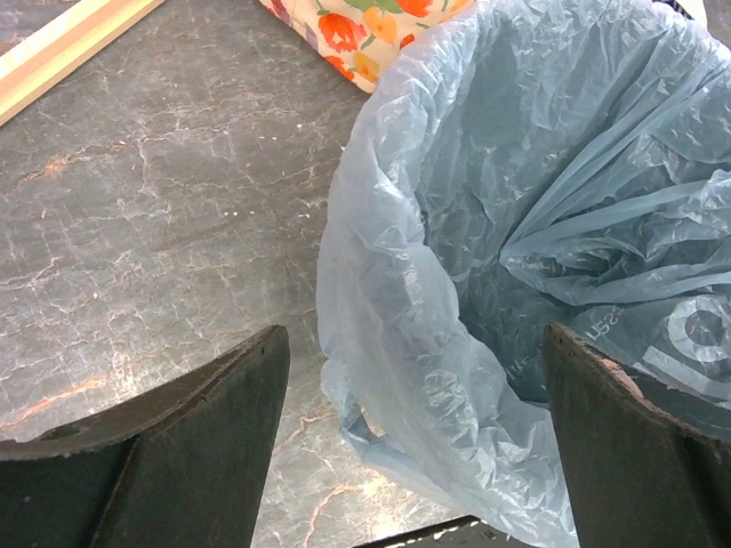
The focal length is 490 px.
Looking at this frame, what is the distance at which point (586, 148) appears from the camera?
292 millimetres

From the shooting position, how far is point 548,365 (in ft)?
0.447

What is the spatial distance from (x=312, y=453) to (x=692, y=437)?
1.271 ft

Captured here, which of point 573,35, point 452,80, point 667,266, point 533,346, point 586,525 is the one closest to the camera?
point 586,525

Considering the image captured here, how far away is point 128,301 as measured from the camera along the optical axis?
1.323 ft

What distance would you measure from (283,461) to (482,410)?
0.281 meters

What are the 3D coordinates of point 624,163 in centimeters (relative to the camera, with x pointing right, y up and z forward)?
(15.9, 6.8, 28.7)

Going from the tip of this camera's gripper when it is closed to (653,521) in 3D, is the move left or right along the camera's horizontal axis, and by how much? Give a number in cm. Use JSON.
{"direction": "right", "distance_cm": 3.1}

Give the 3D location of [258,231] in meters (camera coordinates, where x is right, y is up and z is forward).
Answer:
(-0.090, 0.037, 0.436)

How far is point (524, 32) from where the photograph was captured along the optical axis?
0.215m

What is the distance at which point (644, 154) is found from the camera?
0.276 metres

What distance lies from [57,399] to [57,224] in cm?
13.0

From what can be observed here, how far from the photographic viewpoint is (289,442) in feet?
1.365

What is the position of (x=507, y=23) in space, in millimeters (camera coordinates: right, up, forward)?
(62, 110, 210)

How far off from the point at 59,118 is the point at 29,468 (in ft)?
1.424

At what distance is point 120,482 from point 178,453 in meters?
0.015

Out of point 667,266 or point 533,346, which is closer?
point 667,266

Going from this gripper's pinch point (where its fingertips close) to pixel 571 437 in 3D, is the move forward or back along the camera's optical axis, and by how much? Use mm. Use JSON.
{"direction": "back", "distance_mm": 33}

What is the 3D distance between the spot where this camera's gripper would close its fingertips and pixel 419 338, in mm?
22

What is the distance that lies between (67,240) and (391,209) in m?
0.326

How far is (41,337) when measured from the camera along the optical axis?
0.386m

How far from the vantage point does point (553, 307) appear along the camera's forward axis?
376 mm

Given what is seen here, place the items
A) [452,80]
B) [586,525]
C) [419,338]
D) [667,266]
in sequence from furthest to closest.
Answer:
1. [667,266]
2. [452,80]
3. [419,338]
4. [586,525]

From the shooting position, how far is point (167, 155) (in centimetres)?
42.7

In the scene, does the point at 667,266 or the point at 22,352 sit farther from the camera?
the point at 22,352

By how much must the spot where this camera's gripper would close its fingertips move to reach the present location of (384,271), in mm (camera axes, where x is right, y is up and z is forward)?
(-8, 20, 26)

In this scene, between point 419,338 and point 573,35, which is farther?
point 573,35
